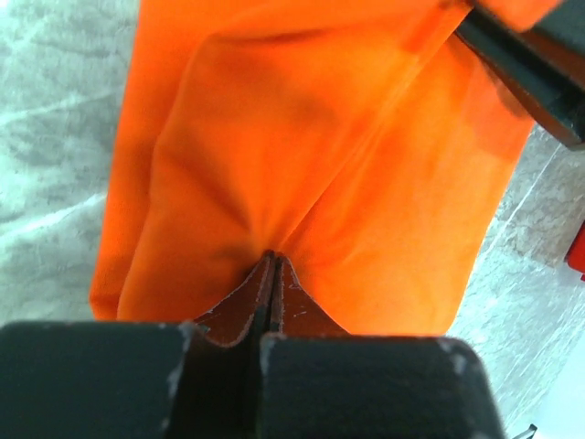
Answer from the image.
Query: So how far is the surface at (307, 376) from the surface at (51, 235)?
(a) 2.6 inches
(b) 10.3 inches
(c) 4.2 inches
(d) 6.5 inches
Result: c
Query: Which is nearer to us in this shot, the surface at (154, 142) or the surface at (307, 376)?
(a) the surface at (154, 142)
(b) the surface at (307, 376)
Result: b
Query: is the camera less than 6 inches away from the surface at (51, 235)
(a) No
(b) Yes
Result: b
